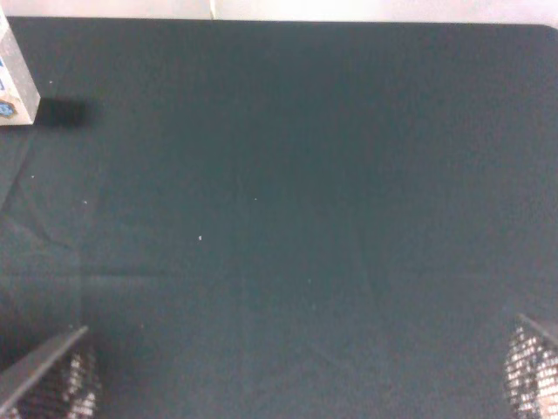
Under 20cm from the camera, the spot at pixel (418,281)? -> No.
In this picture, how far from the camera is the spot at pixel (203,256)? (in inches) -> 17.0in.
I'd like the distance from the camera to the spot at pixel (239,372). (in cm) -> 37.3cm.
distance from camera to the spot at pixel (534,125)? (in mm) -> 542mm.
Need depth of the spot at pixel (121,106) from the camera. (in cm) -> 54.9cm.
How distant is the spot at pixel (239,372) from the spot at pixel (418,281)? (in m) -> 0.157m.
